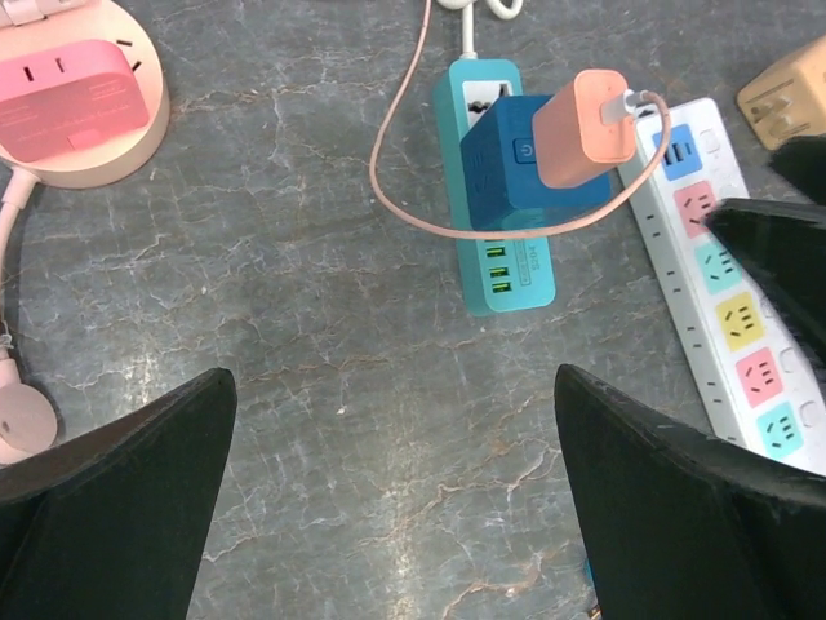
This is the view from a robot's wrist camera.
in this photo, which way does the tan plug have to slide to end up at the dark blue adapter block seen at [514, 203]: right or left?
left
Would moving the gripper to the right take it away from the teal power strip?
no
Which direction in the image, down or up, should the dark blue adapter block seen at [514, 203] be moved toward the tan plug?
up
